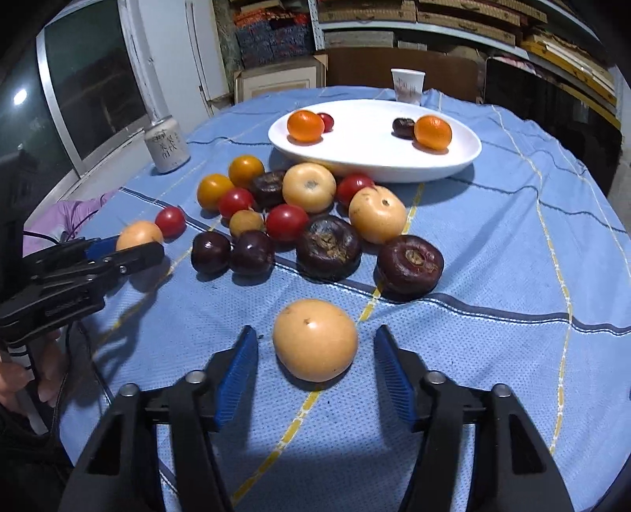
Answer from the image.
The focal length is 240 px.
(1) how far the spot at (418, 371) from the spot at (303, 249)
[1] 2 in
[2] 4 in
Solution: 2
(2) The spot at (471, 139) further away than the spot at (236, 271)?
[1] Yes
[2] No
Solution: 1
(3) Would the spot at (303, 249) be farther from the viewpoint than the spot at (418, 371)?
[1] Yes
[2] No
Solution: 1
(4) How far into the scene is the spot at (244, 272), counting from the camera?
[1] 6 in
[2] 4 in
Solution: 1
